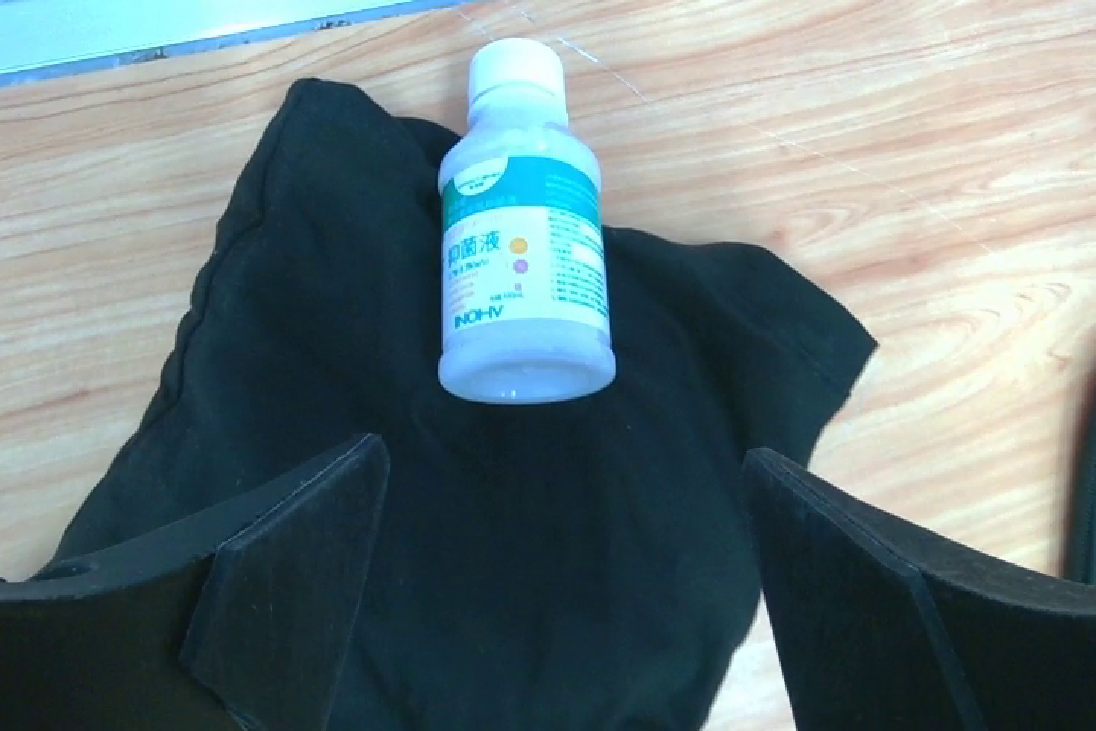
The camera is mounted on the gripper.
Not the length, the width: how wide is the white bottle?
4.1 centimetres wide.
From the camera, how far is the white bottle?
Roughly 15.8 centimetres.
What's the end-to-end length of the white bottle?
Roughly 10.1 centimetres.
What depth would a depth sensor at the camera report for the black cloth?
Approximately 16.9 centimetres.
